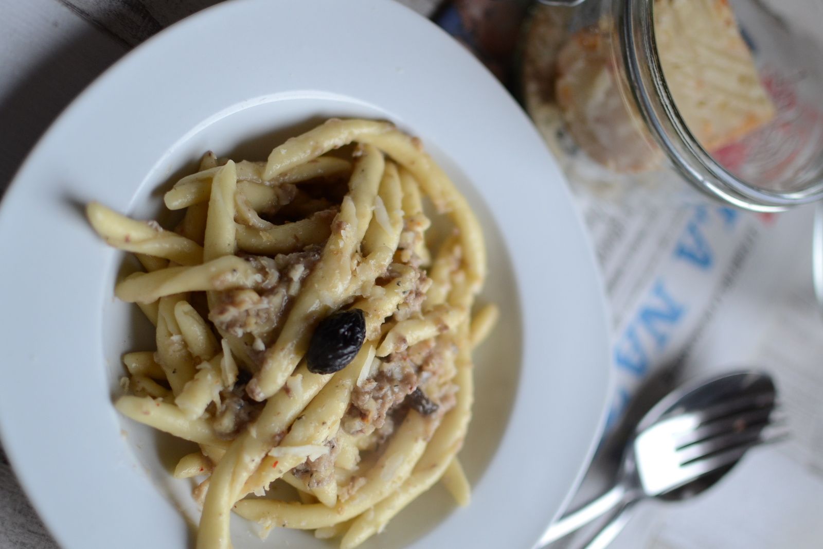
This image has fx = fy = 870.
Not the length, the width: how wide is the black olive at (336, 341)? around 0.013 meters
How long would the black olive at (336, 341) be if I held it up to a ruler? around 0.021 meters
Guess the length of the fork tine at (732, 454). around 0.048 meters
Nearer to camera: the black olive at (336, 341), or the fork tine at (732, 454)? the black olive
